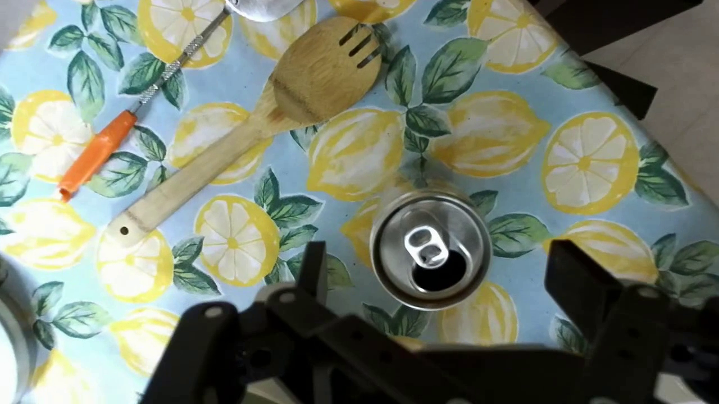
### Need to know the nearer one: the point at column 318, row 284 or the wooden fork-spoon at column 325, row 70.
the point at column 318, row 284

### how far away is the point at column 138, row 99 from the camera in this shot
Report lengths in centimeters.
33.2 centimeters

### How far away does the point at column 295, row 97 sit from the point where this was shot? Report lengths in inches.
12.5 inches

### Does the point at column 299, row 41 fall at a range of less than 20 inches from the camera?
yes

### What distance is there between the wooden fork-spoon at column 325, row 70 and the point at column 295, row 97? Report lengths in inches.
1.2 inches

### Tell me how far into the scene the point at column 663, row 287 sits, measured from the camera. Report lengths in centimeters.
33.1 centimeters

